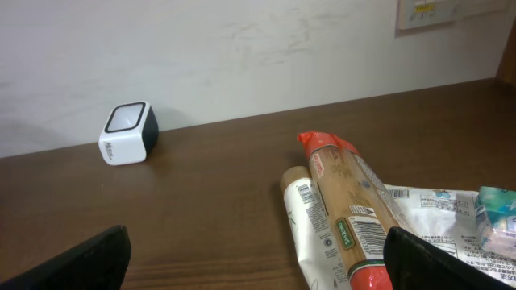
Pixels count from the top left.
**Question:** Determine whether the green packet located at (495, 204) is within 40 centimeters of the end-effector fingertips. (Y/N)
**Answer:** Y

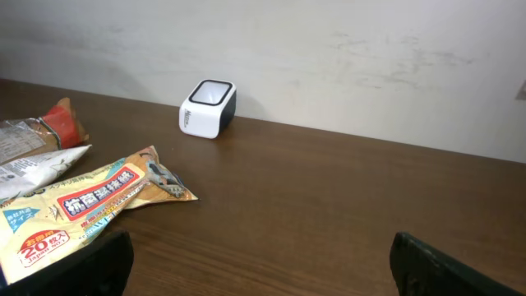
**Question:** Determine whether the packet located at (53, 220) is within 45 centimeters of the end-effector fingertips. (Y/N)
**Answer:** Y

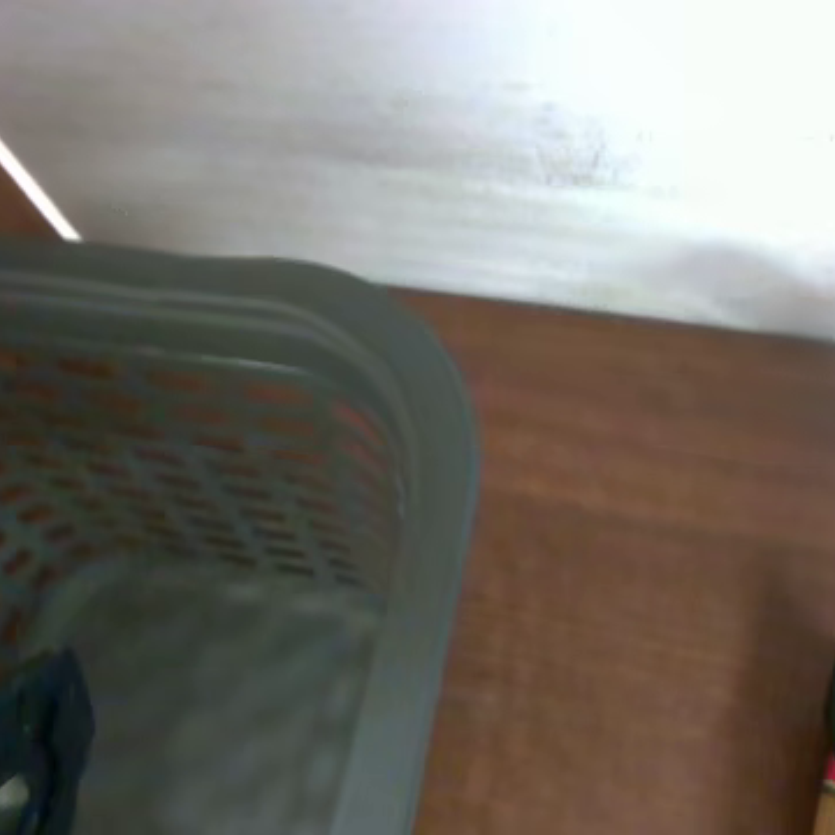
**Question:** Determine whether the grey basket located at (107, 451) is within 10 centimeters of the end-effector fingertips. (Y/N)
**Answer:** N

